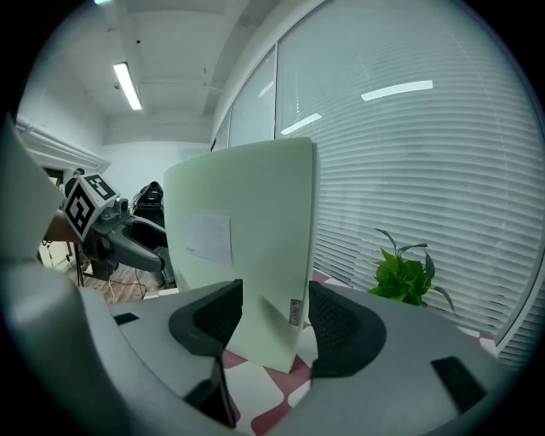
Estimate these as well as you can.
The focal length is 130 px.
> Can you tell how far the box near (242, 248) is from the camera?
11.6 cm.
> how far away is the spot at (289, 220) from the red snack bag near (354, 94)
This image doesn't seem to have a red snack bag in it.
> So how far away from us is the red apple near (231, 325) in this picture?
This photo doesn't show any red apple.
